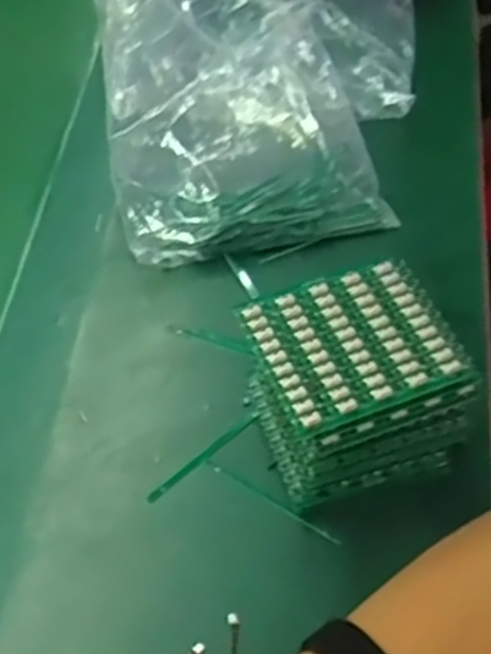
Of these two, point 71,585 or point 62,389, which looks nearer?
point 71,585

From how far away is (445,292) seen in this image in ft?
1.78

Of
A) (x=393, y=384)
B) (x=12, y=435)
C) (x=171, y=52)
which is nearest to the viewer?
(x=393, y=384)

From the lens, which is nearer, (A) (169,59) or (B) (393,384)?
(B) (393,384)

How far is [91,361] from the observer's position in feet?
1.63

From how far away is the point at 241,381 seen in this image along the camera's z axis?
0.47 m

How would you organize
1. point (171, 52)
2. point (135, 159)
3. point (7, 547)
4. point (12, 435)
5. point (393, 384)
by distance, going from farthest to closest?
point (171, 52)
point (135, 159)
point (12, 435)
point (7, 547)
point (393, 384)

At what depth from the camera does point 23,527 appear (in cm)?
42.6

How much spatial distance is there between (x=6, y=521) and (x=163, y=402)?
0.11 meters

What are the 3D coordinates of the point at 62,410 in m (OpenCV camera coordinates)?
(-0.105, 0.048, 0.475)

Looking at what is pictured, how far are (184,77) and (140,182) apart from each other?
0.12m

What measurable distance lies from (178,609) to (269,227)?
9.96 inches

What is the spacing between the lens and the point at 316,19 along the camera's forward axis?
697 millimetres

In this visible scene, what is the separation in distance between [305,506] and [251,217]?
0.20 m

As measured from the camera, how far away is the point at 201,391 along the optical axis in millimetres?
475

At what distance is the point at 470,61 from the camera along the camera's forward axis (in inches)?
26.02

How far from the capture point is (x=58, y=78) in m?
0.91

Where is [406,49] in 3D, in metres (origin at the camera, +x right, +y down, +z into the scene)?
(0.125, -0.212, 0.664)

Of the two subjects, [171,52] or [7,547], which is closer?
[7,547]

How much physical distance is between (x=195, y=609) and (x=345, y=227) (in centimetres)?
26.9

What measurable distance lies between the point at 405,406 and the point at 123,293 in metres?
0.21

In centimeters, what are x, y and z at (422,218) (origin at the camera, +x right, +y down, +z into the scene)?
(14.1, -8.5, 66.6)

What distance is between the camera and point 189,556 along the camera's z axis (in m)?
0.42
